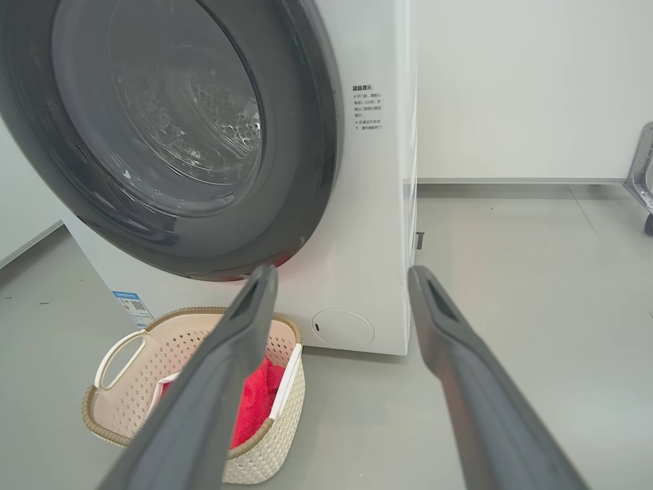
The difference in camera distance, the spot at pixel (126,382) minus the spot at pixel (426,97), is -41.6 centimetres.
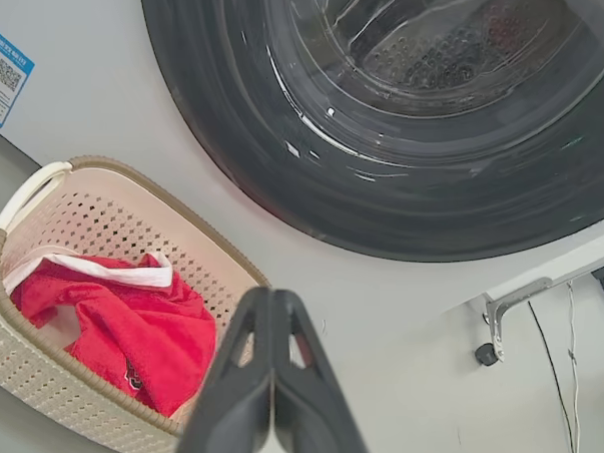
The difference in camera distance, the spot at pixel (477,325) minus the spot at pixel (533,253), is 86.2 centimetres.
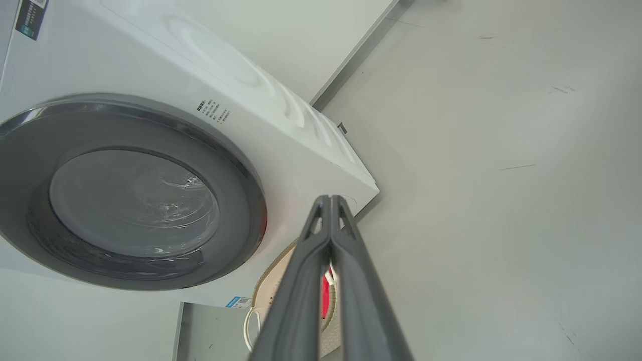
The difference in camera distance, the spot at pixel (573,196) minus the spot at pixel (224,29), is -49.4 centimetres.
